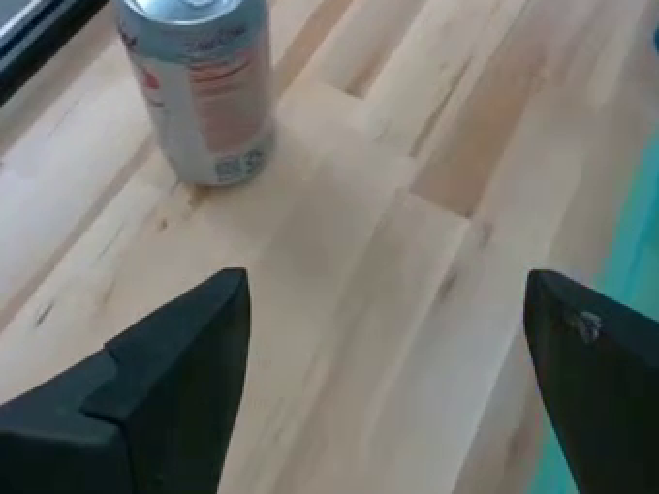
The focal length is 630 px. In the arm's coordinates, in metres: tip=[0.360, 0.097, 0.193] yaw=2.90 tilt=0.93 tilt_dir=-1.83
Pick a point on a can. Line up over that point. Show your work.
Can: at (192, 6)
Where the gripper would land: (348, 483)
Gap right in the image ≈ -0.068 m
Gap up in the image ≈ 0.157 m
Image right, in the arm's axes = (cos(yaw), sin(yaw)) = (cos(2.90), sin(2.90)) = (-0.971, 0.239)
Image up, in the arm's axes = (-sin(yaw), cos(yaw)) = (-0.239, -0.971)
Move = gap right * image right + gap up * image up = -0.068 * (-0.971, 0.239) + 0.157 * (-0.239, -0.971) = (0.029, -0.169) m
Target = tip + move = (0.360, 0.097) + (0.029, -0.169) = (0.389, -0.072) m
Distance to move = sqrt(0.029^2 + (-0.169)^2) = 0.171 m
Lined up before the move (within 0.02 m)? 0.171 >= 0.02, so no
